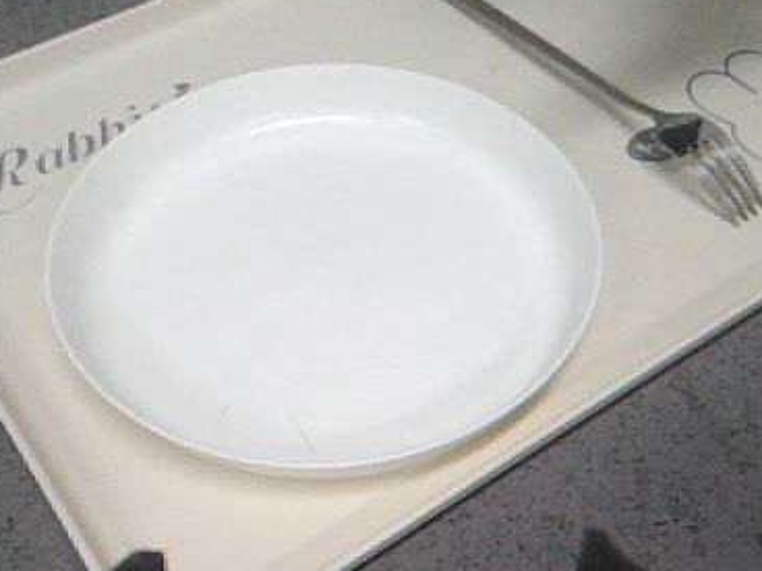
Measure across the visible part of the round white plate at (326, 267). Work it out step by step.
Actual size ≈ 18.1 cm
Edge pixels: (48, 269), (599, 269)
Apparent size = 599 - 48 = 551 px
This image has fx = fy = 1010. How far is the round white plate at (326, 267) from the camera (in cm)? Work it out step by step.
Depth = focal length × actual size / apparent size = 1010 × 18.1 / 551 = 33.2 cm
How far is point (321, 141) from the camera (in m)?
0.391
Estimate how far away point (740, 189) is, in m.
0.377
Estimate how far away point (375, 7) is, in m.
0.447
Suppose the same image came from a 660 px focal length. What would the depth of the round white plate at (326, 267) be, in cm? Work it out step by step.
Depth = focal length × actual size / apparent size = 660 × 18.1 / 551 = 21.7 cm
